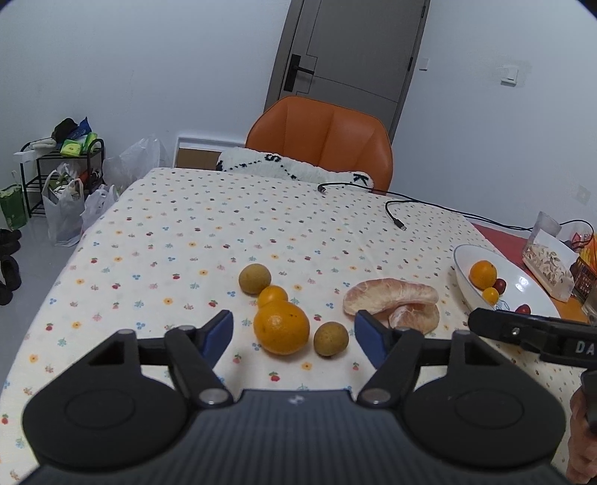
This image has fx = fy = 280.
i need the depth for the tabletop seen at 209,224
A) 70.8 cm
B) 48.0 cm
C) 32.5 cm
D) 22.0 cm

C) 32.5 cm

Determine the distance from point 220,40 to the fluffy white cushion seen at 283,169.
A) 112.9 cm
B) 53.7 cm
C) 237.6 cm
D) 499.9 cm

A) 112.9 cm

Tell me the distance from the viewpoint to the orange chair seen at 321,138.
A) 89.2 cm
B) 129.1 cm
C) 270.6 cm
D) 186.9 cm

A) 89.2 cm

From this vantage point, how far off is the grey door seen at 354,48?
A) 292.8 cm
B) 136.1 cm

B) 136.1 cm

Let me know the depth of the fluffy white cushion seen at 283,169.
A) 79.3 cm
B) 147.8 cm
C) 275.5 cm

A) 79.3 cm

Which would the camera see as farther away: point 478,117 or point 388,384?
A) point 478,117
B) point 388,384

A) point 478,117

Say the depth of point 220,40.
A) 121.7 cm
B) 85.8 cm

A) 121.7 cm

